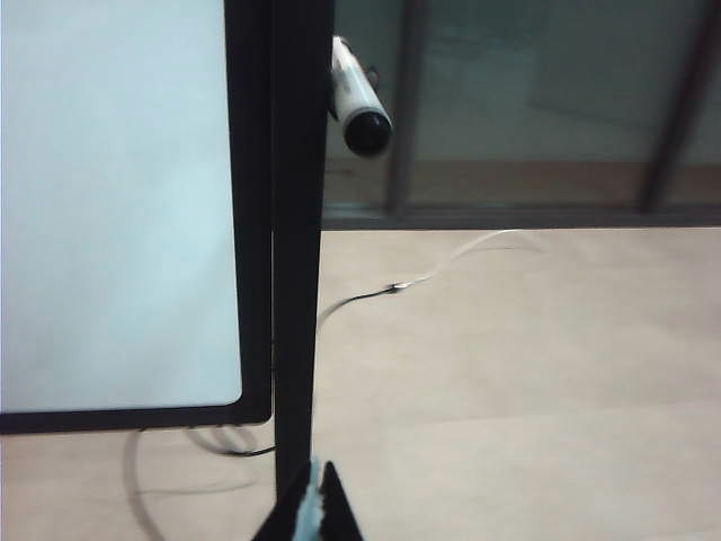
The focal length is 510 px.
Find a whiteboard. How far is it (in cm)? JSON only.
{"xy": [114, 203], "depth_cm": 20.9}
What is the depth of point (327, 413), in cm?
118.1
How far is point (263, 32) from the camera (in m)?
0.177
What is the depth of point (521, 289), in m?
1.715
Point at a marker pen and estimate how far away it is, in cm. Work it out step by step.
Position in the image: (356, 98)
Edge pixels: (329, 110), (373, 86)
Size in the image = √((373 − 329)² + (110 − 86)²) = 50 px
Actual size ≈ 1.7 cm
Distance from the camera = focal length × actual size / size in the image = 510 × 1.7 / 50 = 17.3 cm
